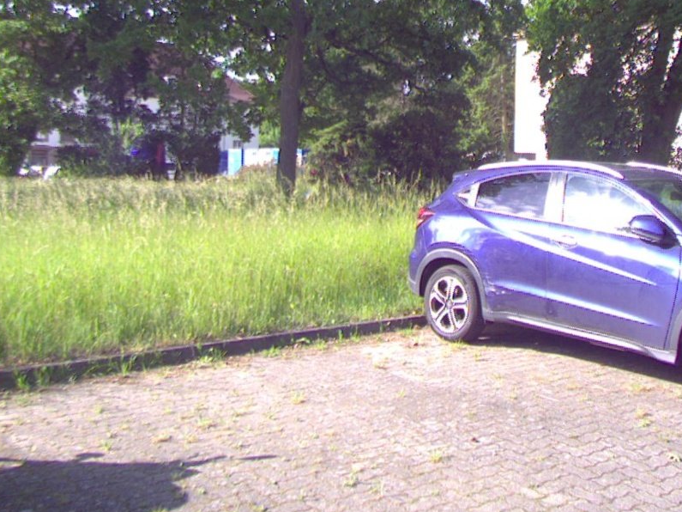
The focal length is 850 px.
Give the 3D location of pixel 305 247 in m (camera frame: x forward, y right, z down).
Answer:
(8.74, -0.35, -0.08)

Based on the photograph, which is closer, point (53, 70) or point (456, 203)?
point (456, 203)

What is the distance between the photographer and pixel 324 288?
27.4 ft

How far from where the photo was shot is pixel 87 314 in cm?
698

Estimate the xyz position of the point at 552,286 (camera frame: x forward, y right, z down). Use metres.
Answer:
(6.68, 1.67, 0.23)

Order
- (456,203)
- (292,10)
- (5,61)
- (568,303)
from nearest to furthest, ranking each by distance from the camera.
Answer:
(568,303) < (456,203) < (292,10) < (5,61)

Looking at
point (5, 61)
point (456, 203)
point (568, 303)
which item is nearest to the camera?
point (568, 303)

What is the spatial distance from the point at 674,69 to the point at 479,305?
19.4 meters

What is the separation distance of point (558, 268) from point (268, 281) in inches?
117

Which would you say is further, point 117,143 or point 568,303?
point 117,143

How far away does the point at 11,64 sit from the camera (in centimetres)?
4374

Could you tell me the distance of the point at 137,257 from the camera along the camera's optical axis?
754 cm

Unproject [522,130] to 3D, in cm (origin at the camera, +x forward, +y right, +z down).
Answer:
(6668, 1449, -962)

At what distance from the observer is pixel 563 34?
34267mm

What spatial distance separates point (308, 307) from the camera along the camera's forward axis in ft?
26.2

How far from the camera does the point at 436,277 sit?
7674 millimetres

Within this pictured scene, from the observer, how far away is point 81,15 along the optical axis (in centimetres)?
5237

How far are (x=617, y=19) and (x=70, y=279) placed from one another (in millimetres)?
24048

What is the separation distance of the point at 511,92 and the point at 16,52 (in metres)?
39.4

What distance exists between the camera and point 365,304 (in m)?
8.28

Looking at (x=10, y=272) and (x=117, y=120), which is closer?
(x=10, y=272)

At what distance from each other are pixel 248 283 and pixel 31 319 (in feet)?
6.59

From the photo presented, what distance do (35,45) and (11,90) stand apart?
3410 mm
